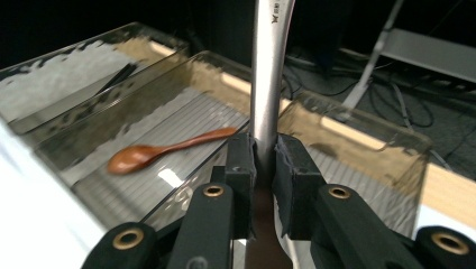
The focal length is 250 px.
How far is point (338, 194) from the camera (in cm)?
6.8
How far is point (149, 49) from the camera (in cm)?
48.3
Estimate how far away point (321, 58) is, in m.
1.55
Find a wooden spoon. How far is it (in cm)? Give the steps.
Position in the image: (134, 157)
Endpoints: (108, 166), (224, 128)
Span in the image = sqrt((224 - 108)^2 + (166 - 128)^2) = 122 px
Physical span ≈ 16.1 cm
Distance = focal length * physical span / span in the image = 250 * 16.1 / 122 = 33.0 cm
